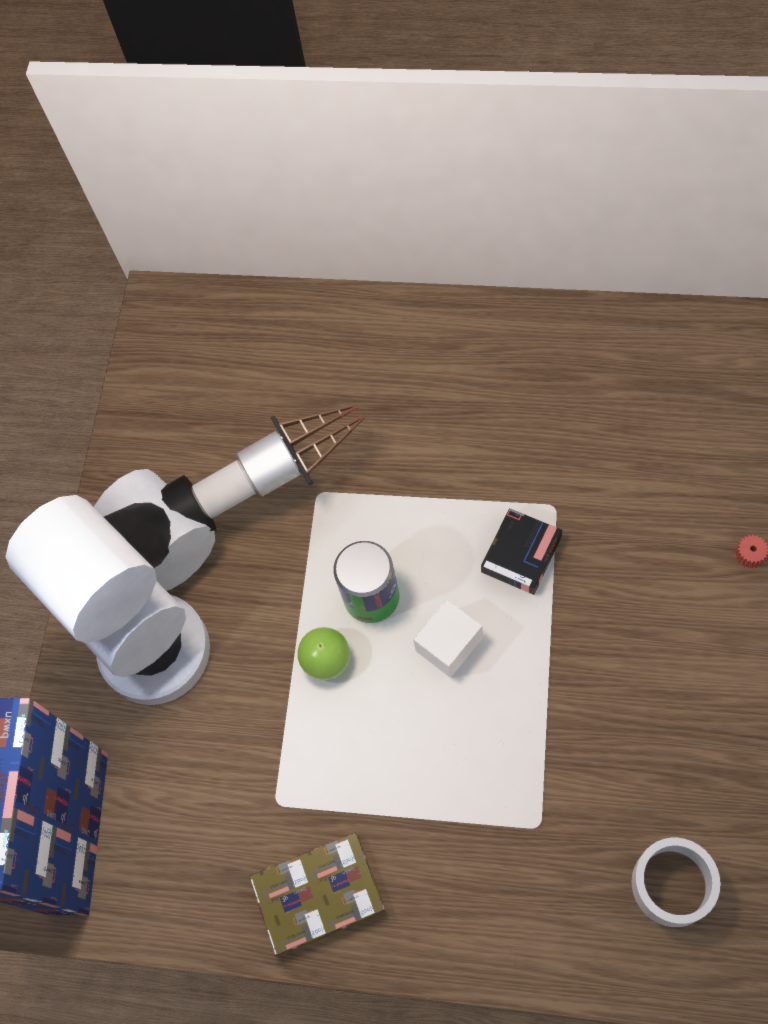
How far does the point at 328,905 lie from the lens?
139.8 centimetres

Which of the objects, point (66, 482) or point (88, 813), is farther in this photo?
point (66, 482)

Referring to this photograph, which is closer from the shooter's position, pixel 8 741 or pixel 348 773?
pixel 8 741

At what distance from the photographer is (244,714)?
1.521 m

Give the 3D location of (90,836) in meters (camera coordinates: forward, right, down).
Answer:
(1.446, -0.356, 0.394)

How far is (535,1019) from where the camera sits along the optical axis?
219.0cm

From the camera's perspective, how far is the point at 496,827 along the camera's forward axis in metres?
1.437

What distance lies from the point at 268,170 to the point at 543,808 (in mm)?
885

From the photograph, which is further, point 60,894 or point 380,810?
point 380,810

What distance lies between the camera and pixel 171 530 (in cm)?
147.4

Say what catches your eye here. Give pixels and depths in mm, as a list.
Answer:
- can (367, 581): 1459 mm
- box (47, 810): 1309 mm

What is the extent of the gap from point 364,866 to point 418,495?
0.495 meters

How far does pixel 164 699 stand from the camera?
1.520 m

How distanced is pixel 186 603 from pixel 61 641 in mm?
181

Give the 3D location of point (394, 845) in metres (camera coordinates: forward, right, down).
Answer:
(1.439, 0.013, 0.403)

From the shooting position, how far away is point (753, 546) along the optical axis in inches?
60.26

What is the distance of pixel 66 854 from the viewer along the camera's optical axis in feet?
4.479

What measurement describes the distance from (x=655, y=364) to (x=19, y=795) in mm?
1007
